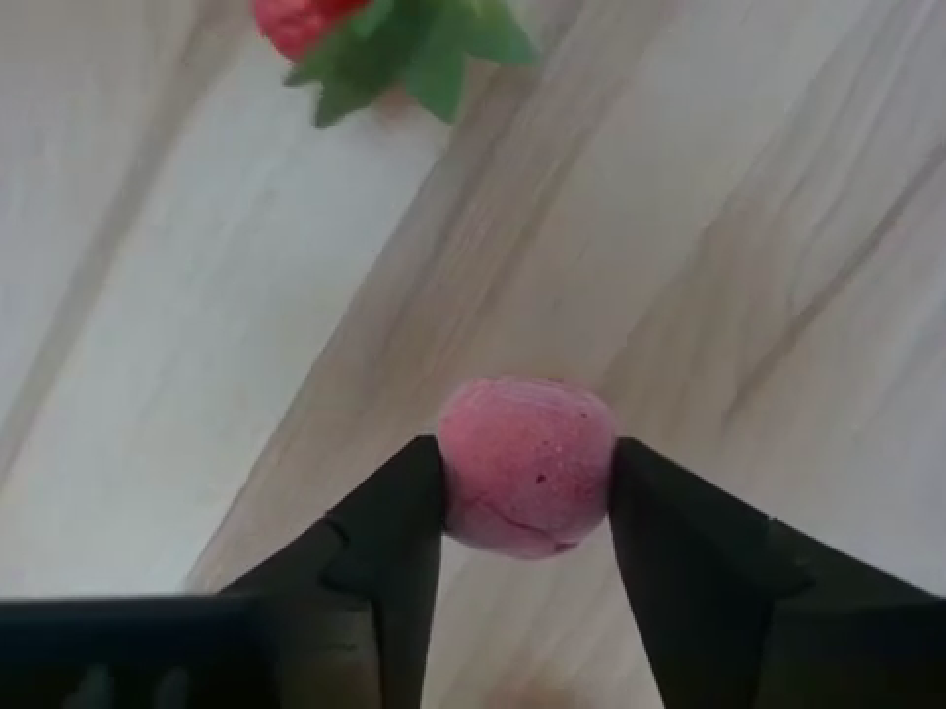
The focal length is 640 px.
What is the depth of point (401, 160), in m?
0.111
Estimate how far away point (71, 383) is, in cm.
12.4
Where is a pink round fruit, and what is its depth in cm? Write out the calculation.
Location: (525, 467)
Opposite edges: (513, 555), (532, 379)
Apparent size = sqrt((532 - 513)**2 + (555 - 379)**2) = 177 px
Real size ~ 2.8 cm
Depth = focal length * real size / apparent size = 640 * 2.8 / 177 = 10.1 cm
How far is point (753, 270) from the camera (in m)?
0.112
